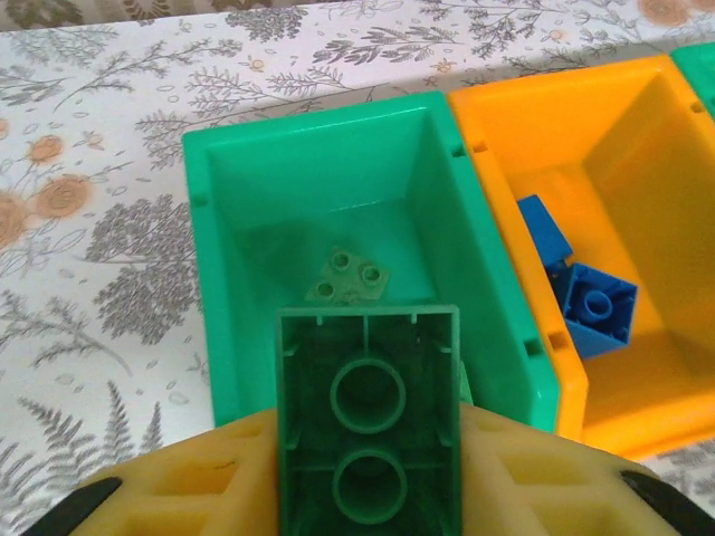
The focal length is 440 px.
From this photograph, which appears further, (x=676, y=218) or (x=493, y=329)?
(x=676, y=218)

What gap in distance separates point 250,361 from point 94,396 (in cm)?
10.2

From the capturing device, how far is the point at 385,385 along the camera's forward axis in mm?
86

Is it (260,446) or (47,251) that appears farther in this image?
(47,251)

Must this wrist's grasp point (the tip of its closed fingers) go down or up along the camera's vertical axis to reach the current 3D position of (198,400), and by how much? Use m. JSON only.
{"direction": "down", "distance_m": 0.033}

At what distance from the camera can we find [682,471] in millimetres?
220

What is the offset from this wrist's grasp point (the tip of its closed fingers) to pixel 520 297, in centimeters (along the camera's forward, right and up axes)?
(7.3, 5.9, 2.3)

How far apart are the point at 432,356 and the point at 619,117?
0.228 m

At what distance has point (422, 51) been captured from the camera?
31.7cm

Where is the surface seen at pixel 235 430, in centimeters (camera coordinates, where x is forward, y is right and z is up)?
(8.0, -2.3, -3.0)

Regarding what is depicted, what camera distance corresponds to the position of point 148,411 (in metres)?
0.220

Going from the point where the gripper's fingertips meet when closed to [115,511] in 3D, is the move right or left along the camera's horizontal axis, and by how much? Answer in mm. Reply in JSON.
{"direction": "left", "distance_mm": 34}

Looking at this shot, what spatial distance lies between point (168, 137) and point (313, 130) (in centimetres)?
13.8

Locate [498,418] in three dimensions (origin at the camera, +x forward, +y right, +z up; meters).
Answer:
(0.083, 0.026, -0.029)

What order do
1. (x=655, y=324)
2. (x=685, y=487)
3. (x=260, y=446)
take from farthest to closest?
(x=655, y=324) > (x=685, y=487) > (x=260, y=446)

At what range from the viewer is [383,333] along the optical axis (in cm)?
8.5

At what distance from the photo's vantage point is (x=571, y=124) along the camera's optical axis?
0.237 meters

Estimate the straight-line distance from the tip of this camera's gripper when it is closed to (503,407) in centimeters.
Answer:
11.1

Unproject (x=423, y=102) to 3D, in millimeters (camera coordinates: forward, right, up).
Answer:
(200, 29, 77)

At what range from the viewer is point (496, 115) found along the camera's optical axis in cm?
21.3

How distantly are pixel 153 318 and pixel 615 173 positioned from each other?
0.278 metres

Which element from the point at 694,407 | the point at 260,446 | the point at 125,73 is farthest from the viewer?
the point at 125,73

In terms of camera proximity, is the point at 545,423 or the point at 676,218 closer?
the point at 545,423

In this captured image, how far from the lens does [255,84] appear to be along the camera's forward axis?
29.9cm

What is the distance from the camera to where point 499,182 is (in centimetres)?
18.5

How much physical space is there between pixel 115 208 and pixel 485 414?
25.5cm

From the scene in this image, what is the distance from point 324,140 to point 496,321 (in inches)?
4.32
